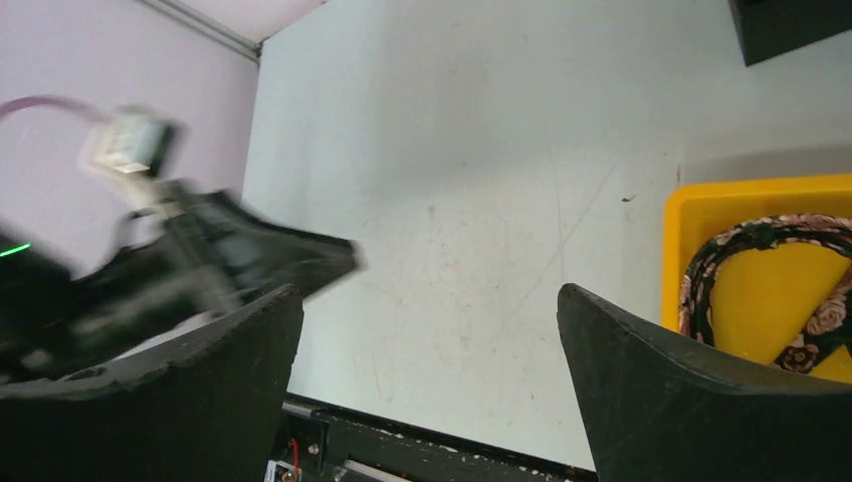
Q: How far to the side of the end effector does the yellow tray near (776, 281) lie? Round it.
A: 27 centimetres to the right to line up with the yellow tray near (776, 281).
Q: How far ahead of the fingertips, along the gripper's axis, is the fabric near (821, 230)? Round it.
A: It's 10 centimetres.
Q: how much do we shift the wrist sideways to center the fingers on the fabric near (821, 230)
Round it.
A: About 25 centimetres to the right, I think.
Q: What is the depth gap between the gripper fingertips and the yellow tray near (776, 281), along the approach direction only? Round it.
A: I'd say 10 centimetres.
